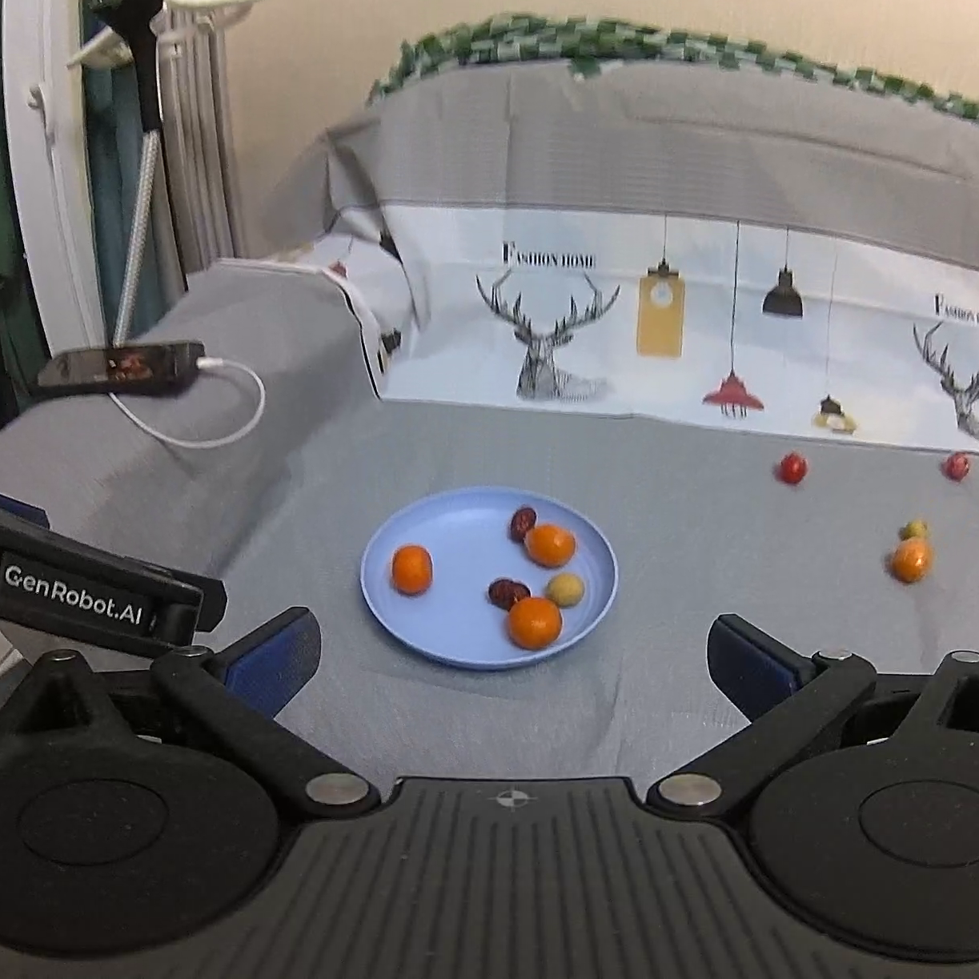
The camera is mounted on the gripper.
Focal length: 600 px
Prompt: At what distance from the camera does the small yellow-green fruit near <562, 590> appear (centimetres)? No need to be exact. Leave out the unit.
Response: 44

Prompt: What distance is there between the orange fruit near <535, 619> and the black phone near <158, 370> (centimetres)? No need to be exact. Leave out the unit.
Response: 35

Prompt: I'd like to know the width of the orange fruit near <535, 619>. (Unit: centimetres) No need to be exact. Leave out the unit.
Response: 4

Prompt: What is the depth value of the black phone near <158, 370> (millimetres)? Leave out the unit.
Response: 419

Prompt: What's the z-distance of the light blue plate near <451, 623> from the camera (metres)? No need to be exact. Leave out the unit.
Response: 0.43

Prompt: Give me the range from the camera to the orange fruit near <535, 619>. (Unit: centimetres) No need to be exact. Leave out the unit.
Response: 40

